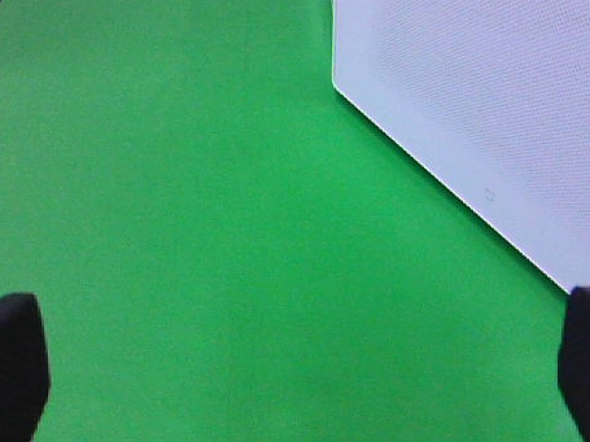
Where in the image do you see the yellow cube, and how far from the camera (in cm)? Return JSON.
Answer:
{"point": null, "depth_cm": null}
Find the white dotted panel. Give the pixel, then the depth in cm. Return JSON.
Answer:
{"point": [542, 57], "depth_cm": 34}
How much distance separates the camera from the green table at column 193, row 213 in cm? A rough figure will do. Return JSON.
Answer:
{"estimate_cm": 48}
